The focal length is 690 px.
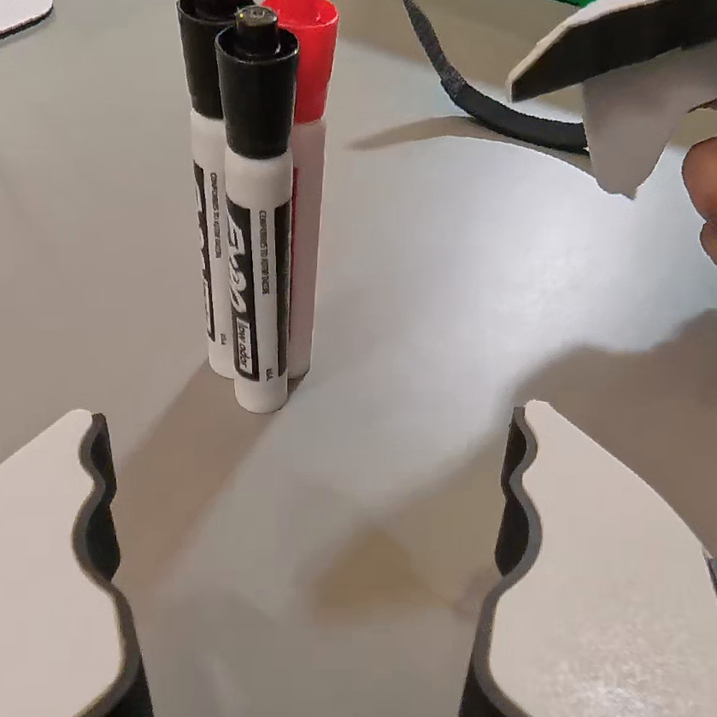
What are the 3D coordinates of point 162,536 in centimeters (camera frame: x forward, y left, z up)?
(19.7, 5.9, -5.5)

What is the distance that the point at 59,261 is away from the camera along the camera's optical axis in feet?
0.912

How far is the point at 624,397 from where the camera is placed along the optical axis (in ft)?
0.847

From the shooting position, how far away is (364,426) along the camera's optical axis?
0.236 metres

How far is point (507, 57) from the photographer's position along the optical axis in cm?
44.1

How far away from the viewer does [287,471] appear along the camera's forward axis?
220 mm

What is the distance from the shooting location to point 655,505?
9.9cm

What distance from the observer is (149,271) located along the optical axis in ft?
0.918

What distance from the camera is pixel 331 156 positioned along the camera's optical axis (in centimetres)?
35.0

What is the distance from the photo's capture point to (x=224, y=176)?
0.189 meters
